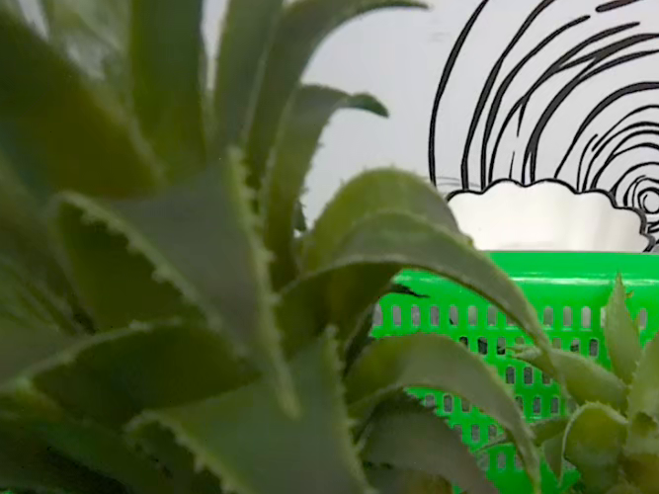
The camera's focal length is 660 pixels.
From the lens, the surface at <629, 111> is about 0.451 m away.
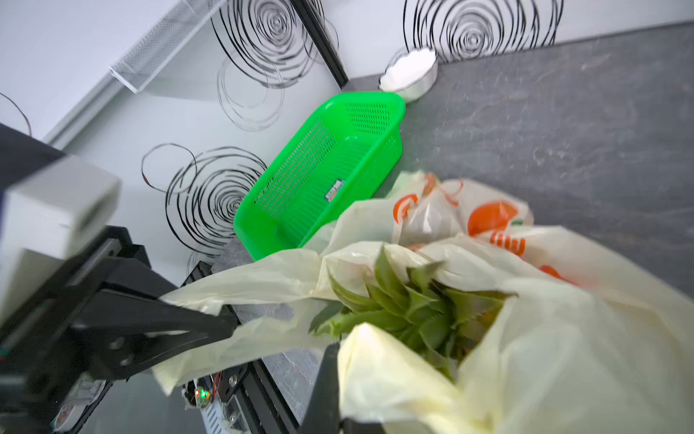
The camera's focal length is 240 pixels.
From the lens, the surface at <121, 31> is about 0.498 m away.
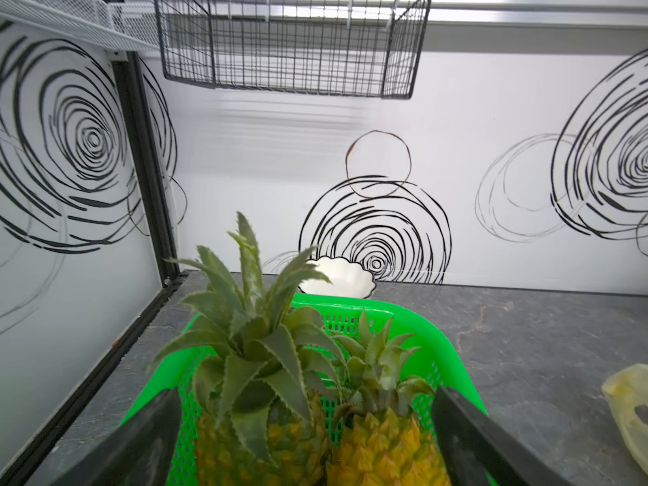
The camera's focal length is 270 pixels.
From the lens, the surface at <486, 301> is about 0.518 m away.
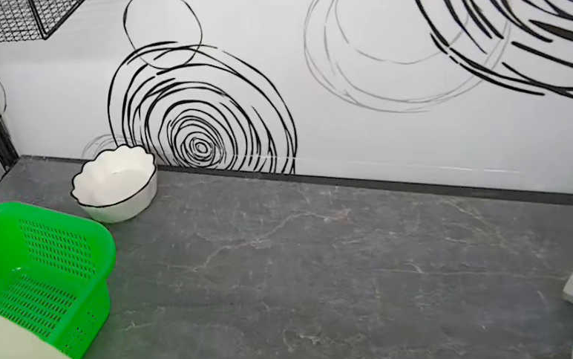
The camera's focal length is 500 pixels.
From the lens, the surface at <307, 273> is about 0.625 m away.
